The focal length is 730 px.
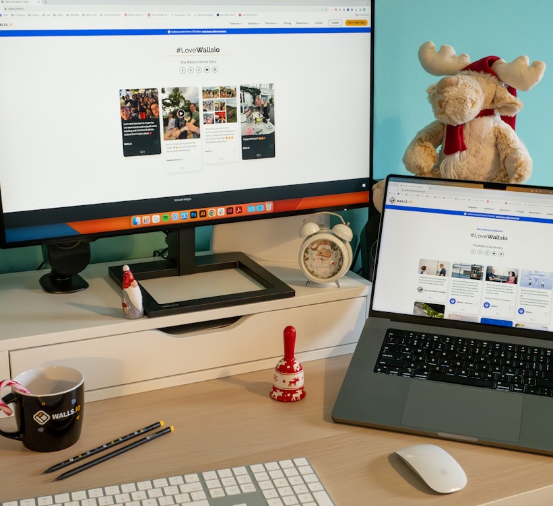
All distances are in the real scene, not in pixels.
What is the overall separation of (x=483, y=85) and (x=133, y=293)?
2.24ft

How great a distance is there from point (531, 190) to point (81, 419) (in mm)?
734

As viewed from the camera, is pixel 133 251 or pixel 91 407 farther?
pixel 133 251

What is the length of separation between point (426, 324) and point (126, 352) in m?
0.47

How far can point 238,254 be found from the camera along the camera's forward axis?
132 cm

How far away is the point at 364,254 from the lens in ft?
4.55

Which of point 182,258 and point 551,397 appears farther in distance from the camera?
point 182,258

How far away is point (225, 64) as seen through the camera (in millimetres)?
1156

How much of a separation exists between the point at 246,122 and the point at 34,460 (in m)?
0.60

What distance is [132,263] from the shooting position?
4.24ft

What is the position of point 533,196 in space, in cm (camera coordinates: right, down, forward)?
(39, -8, 112)

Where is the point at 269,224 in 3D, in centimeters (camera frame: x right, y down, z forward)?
(-1, -5, 132)

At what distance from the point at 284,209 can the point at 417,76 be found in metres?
0.52

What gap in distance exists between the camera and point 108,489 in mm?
832

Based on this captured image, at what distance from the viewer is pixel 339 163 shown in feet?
4.17

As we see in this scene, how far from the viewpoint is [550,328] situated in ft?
3.63

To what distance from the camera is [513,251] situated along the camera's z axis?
1.12 meters

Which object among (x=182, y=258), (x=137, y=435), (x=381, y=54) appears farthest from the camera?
(x=381, y=54)

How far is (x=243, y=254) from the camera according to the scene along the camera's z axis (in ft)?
4.32

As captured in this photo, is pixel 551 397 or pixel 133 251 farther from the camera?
pixel 133 251

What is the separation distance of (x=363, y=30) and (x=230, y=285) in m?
0.48

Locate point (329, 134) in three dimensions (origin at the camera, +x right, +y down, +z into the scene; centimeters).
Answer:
(9, -20, 125)

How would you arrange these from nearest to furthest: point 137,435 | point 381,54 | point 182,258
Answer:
point 137,435, point 182,258, point 381,54
